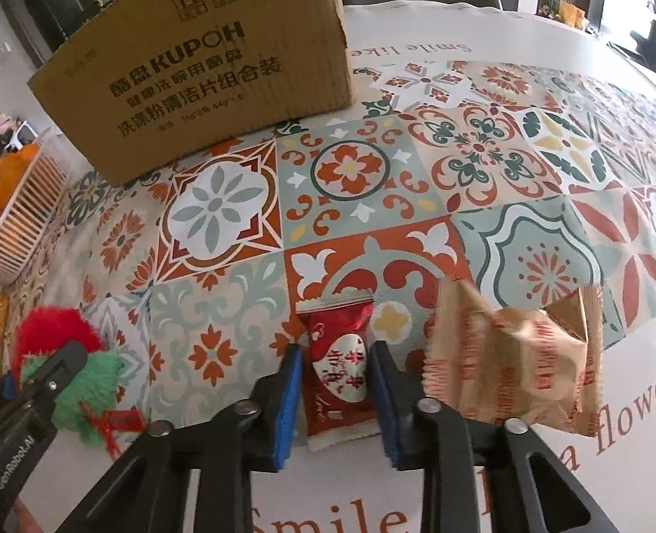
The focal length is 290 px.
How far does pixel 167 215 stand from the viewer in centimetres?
18.9

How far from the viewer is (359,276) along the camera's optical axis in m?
0.145

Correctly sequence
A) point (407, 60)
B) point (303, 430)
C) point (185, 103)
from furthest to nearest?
1. point (407, 60)
2. point (185, 103)
3. point (303, 430)

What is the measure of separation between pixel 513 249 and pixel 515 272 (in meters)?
0.014

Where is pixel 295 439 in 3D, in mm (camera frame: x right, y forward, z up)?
(-15, 116, -78)

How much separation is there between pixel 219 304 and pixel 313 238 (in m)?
0.063

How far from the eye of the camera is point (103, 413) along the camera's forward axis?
130mm

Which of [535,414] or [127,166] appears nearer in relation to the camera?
[535,414]

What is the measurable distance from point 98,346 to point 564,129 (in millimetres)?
404

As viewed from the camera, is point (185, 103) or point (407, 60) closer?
point (185, 103)

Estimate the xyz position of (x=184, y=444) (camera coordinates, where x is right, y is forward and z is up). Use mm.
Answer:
(-39, 61, -47)

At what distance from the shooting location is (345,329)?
0.372ft

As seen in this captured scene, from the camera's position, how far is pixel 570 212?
0.453 ft

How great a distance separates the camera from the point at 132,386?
0.139m

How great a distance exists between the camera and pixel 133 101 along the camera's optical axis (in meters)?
0.153

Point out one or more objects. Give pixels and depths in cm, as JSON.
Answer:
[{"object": "red sachet", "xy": [340, 376], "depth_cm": 10.6}]

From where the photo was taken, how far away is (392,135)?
0.610 ft

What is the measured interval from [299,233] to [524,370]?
0.130m
